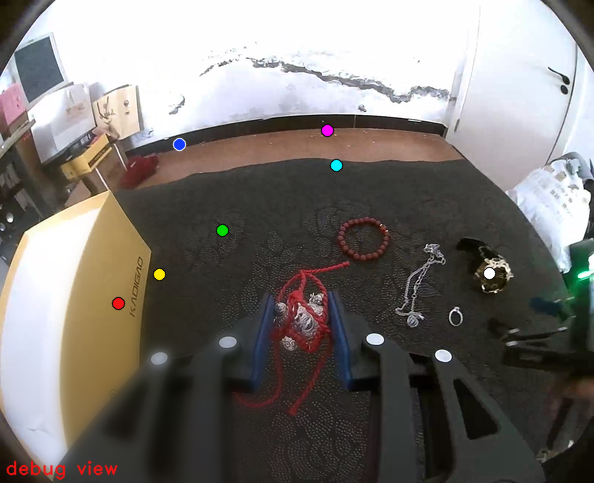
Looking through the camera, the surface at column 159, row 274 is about 0.239 m away.
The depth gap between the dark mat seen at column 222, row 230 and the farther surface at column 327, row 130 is 1.129 m.
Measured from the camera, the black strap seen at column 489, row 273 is 0.193 m away.
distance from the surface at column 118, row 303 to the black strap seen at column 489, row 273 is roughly 0.399 m
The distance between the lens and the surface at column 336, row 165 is 0.365 m.
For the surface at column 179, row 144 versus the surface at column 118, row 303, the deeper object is the surface at column 179, row 144.
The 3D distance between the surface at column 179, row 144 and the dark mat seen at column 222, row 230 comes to 1.436 m.
